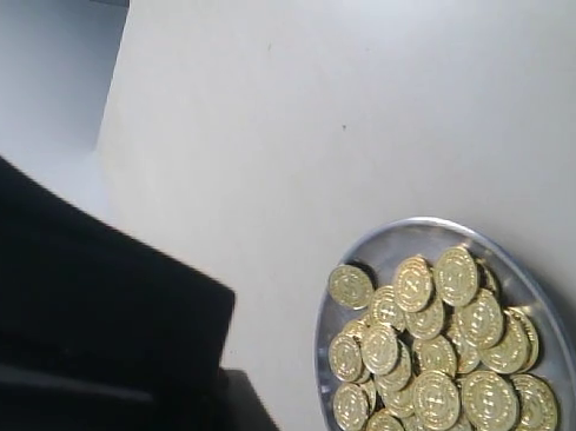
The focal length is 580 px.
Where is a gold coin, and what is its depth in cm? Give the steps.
Pixel: (535, 429)
Edge pixels: (520, 408), (557, 407)
Size in pixels = sqrt((557 - 520)^2 + (408 - 407)^2) = 37 px
Actual size: about 1.8 cm
Distance from the camera = focal length * actual size / size in pixels = 580 * 1.8 / 37 = 28.2 cm
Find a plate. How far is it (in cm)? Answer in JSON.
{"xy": [383, 247], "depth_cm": 39.2}
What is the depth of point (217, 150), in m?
0.632
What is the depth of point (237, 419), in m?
0.094
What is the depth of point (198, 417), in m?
0.094
